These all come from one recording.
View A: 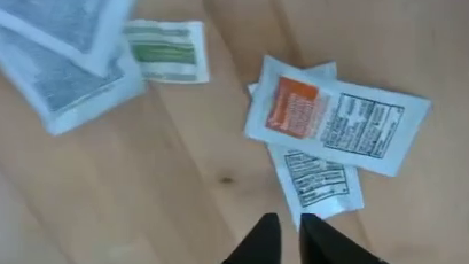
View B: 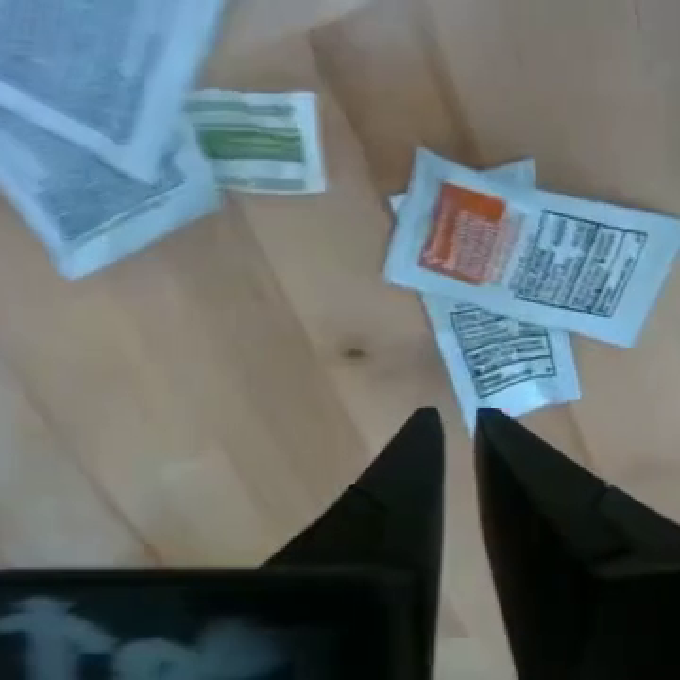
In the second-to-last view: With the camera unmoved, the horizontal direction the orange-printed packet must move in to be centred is left.
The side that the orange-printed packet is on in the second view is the right.
